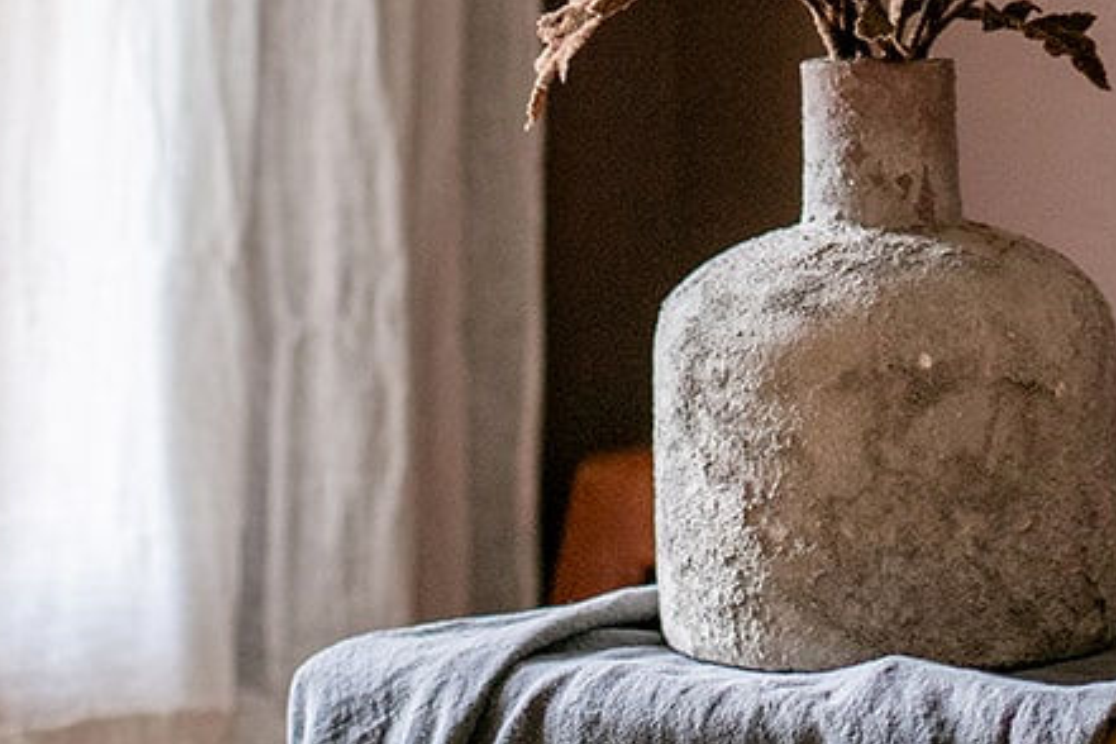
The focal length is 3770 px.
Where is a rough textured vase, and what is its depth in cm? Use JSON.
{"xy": [886, 416], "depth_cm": 171.3}
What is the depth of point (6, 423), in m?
2.334
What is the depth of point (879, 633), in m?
1.718
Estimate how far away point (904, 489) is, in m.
1.712
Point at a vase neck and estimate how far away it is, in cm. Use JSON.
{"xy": [881, 142], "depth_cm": 178.1}
